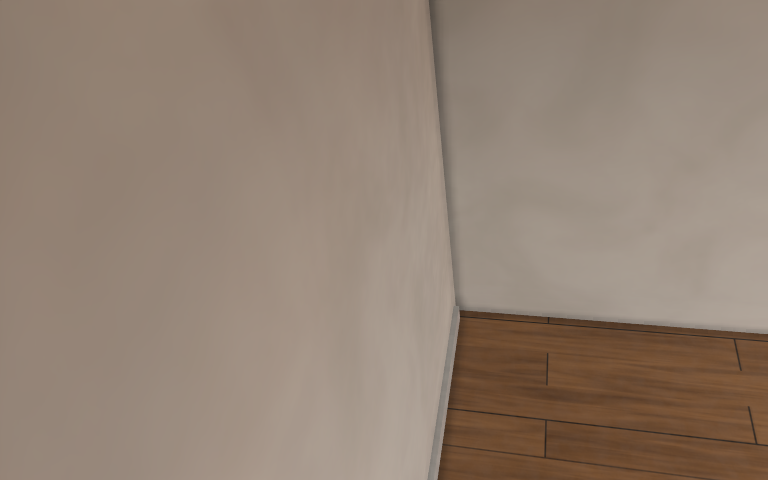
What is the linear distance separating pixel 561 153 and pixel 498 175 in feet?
0.650

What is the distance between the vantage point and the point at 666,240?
6.243ft

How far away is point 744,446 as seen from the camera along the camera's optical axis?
1.886 m

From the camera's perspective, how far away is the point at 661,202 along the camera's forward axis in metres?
1.796

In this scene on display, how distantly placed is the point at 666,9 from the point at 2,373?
147.9 cm

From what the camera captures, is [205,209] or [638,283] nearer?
[205,209]

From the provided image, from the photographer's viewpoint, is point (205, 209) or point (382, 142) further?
point (382, 142)

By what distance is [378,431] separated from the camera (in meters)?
1.195

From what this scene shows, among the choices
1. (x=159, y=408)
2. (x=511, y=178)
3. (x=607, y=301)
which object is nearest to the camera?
(x=159, y=408)

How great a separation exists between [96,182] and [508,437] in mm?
1857

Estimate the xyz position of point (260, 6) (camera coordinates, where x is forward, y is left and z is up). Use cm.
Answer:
(60.2, 12.2, 23.0)

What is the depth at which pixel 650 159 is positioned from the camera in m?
1.693

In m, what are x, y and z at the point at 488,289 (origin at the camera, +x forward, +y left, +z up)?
(2.255, -0.386, -0.183)

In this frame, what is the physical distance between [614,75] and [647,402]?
43.80 inches

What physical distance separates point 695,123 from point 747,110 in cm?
11.8

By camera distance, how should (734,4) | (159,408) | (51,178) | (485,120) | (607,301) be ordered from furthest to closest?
(607,301)
(485,120)
(734,4)
(159,408)
(51,178)

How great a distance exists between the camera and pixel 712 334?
2.162 m

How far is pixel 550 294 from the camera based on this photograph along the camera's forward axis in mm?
2206

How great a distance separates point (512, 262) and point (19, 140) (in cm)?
190.6

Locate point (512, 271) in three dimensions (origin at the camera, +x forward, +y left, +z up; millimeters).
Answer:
(2154, -453, -111)

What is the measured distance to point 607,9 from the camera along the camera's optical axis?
1.411 metres

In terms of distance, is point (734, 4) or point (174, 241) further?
point (734, 4)

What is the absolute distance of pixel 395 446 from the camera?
1.366 meters
